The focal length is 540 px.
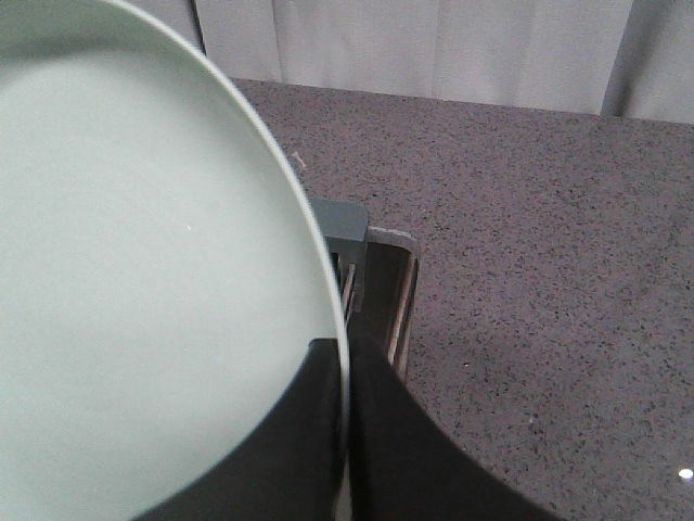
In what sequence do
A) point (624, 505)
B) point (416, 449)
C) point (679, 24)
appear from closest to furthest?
point (416, 449)
point (624, 505)
point (679, 24)

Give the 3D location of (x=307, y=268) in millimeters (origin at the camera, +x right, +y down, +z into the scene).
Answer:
(-9, 6, 134)

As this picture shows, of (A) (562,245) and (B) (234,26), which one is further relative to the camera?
(B) (234,26)

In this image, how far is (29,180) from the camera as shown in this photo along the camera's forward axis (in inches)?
6.34

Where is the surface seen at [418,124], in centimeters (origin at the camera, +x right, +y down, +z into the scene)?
(6.6, -10.6, 47.2)

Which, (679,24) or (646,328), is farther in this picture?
(679,24)

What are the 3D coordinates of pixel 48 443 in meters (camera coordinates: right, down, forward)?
(-0.089, 0.060, 0.164)

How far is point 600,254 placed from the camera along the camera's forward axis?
368mm

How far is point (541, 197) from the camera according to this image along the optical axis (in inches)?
16.06

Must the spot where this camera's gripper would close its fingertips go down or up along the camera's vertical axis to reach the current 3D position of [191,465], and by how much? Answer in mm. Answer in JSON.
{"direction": "down", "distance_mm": 30}

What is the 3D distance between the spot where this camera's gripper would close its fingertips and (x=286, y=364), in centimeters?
2.4

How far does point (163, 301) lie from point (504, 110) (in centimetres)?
41.2

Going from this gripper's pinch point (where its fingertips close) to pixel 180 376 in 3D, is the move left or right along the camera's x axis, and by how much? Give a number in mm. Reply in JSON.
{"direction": "left", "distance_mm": 45}

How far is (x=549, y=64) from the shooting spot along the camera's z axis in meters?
0.459

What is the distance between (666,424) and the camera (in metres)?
0.286

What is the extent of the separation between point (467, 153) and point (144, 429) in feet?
1.164

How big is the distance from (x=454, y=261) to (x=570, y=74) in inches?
8.60

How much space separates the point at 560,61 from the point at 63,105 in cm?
41.5

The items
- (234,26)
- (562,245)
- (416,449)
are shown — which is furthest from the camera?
(234,26)

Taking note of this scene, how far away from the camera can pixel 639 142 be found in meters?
0.452

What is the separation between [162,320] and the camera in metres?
0.152

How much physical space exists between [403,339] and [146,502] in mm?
193

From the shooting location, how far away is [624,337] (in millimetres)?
323

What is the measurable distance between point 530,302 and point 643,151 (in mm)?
201

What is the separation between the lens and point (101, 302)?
6.22 inches

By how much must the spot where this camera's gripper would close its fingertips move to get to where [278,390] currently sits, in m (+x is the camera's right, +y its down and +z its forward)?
(-0.017, 0.008, 0.020)

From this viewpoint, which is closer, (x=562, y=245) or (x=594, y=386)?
(x=594, y=386)
